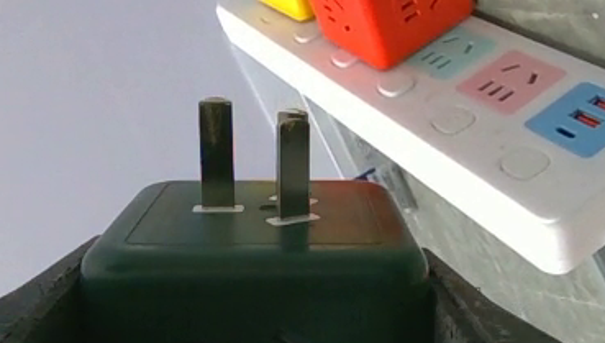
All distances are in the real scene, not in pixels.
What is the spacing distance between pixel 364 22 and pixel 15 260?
0.461 m

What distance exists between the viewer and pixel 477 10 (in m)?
0.352

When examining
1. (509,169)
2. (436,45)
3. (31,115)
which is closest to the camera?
(509,169)

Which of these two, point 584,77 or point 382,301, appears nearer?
point 382,301

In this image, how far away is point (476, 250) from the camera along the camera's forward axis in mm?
494

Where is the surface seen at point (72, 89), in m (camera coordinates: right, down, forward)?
(-0.215, -0.076, 0.659)

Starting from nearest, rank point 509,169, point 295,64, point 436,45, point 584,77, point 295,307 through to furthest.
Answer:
1. point 295,307
2. point 509,169
3. point 584,77
4. point 436,45
5. point 295,64

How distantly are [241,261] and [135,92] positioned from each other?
0.593m

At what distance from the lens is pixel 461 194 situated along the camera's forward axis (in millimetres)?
285

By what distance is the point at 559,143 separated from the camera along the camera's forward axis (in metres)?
0.265

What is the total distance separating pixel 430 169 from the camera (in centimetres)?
29.9

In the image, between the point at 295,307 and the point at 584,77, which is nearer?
the point at 295,307

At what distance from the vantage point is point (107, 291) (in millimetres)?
110

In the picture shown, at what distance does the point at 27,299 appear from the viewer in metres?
0.107

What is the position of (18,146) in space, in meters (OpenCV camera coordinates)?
(-0.260, -0.022, 0.645)

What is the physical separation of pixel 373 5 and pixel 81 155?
1.394 ft

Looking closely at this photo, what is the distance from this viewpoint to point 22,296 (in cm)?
10.8

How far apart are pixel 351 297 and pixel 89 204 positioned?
1.951 ft

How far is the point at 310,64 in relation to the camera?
0.370 m

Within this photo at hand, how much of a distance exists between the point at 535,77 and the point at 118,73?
0.466 metres

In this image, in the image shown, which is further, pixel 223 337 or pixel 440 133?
pixel 440 133

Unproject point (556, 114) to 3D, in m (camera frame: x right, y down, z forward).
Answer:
(0.099, -0.022, 0.277)

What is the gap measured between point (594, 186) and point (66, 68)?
0.531 meters
